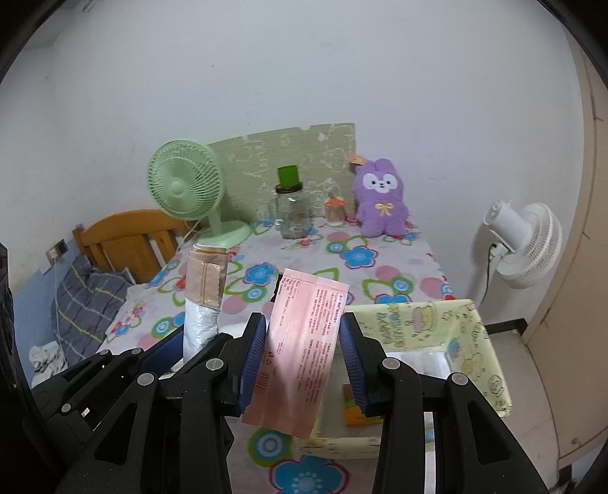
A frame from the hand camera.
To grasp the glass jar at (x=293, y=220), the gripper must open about eight centimetres.
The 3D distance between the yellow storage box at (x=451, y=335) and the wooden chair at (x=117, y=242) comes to one hundred twenty-seven centimetres.
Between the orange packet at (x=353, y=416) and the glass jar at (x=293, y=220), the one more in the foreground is the orange packet.
